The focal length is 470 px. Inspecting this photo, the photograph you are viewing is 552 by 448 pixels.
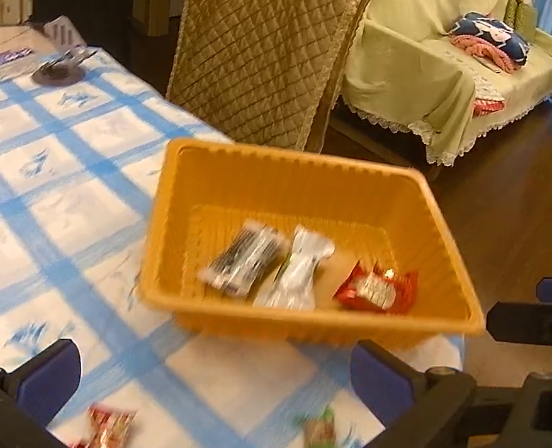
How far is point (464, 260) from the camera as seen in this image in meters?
1.762

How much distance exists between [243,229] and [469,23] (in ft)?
9.008

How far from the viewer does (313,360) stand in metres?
0.374

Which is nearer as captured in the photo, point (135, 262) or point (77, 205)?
point (135, 262)

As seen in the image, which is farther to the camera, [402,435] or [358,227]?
[358,227]

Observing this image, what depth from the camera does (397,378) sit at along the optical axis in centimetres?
10.6

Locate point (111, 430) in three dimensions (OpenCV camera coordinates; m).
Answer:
(-0.106, 0.137, 0.276)

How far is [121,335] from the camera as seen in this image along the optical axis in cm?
35.2

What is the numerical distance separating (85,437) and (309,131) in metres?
0.823

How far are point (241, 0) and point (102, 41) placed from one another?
1.395ft

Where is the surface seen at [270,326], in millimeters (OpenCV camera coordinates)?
(-4, 78, 356)

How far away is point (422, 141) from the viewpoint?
6.956 ft

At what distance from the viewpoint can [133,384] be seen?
322mm

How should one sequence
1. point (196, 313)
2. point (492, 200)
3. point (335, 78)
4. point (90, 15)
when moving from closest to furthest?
point (196, 313) < point (335, 78) < point (90, 15) < point (492, 200)

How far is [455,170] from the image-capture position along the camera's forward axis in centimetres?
227.3

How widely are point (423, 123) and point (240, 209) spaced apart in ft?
5.341

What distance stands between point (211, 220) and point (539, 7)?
4.483 m

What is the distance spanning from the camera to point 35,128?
0.543m

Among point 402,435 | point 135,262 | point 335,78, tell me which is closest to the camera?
point 402,435

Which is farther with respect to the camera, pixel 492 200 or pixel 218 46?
pixel 492 200

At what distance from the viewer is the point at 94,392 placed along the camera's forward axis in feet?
1.011

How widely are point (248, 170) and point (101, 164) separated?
0.176m

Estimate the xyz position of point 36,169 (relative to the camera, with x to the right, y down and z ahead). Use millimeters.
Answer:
(-269, -63, 481)
